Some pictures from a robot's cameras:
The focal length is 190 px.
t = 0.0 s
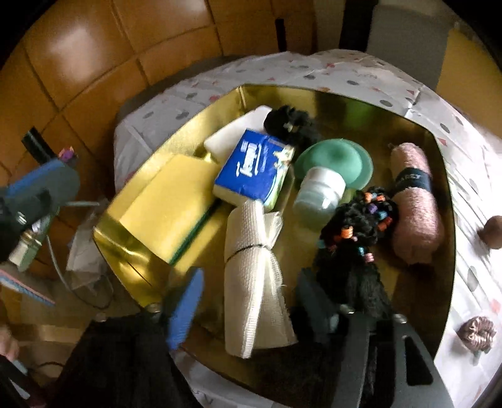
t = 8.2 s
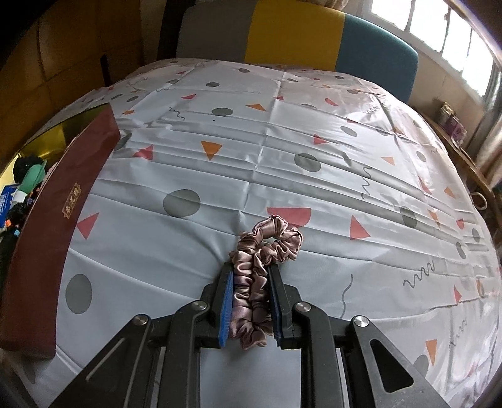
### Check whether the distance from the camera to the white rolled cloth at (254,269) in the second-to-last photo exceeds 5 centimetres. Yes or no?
yes

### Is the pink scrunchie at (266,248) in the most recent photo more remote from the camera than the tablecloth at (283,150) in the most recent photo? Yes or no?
no

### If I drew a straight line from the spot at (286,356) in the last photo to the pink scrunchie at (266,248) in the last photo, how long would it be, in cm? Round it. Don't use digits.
seven centimetres

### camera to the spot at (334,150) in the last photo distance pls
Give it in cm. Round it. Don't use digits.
twenty-two centimetres

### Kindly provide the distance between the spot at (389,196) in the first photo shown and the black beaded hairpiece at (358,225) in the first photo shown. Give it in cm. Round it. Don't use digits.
six centimetres

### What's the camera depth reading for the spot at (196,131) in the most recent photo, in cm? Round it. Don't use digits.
twenty-one centimetres

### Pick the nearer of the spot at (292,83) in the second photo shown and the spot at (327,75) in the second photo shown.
the spot at (292,83) in the second photo shown

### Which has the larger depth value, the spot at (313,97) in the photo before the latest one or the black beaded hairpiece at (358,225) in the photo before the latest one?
the spot at (313,97) in the photo before the latest one

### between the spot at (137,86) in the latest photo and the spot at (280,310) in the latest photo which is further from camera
the spot at (137,86) in the latest photo

